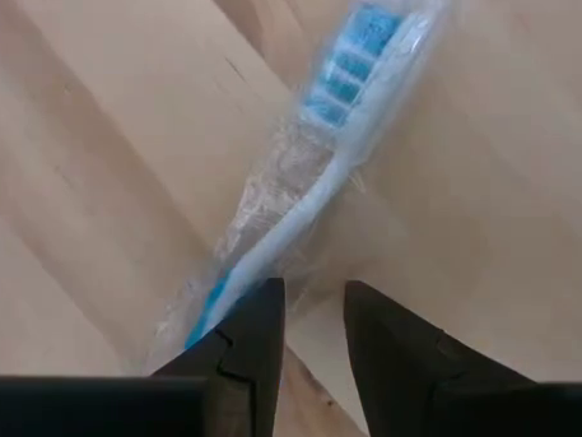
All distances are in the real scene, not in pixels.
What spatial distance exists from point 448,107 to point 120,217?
3.66 inches

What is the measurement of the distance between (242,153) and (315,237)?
29 mm

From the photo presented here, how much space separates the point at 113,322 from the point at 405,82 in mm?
108

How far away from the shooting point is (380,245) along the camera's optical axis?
10.7cm

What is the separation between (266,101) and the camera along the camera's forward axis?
10.6 cm

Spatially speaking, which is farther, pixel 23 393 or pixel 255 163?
pixel 255 163

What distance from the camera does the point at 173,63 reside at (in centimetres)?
10.8

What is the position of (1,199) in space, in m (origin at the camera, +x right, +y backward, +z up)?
(-0.089, -0.125, 0.006)

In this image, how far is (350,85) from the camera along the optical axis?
0.320 feet

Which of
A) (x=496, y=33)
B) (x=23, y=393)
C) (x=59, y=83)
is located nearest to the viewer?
(x=23, y=393)

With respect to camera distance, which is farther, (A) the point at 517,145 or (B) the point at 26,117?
(B) the point at 26,117

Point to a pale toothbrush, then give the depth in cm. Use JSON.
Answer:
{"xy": [299, 210], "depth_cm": 10.3}

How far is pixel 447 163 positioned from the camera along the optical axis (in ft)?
0.330

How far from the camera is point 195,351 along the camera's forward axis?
65 mm

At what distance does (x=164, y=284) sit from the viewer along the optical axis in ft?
0.395

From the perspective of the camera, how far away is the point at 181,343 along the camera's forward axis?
0.404 feet

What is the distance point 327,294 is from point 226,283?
2.8 centimetres

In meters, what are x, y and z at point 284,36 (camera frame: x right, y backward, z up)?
(-0.002, -0.102, 0.045)
